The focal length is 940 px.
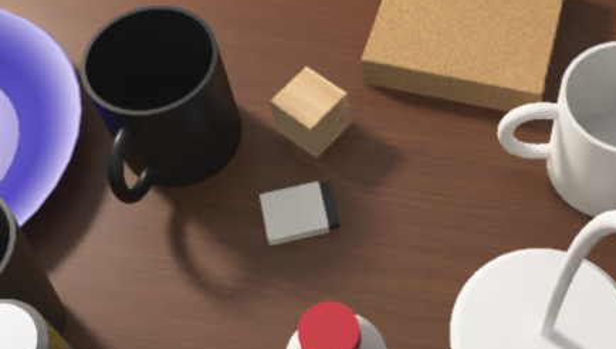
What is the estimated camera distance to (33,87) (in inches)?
27.98

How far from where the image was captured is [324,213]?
24.82 inches

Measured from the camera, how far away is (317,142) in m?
0.650

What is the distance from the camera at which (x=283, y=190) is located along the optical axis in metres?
0.643

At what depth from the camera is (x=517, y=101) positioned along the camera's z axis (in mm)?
651

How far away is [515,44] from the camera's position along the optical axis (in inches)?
25.95

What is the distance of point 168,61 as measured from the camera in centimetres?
68.0

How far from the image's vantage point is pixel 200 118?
612 millimetres

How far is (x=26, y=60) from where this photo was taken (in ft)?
2.362
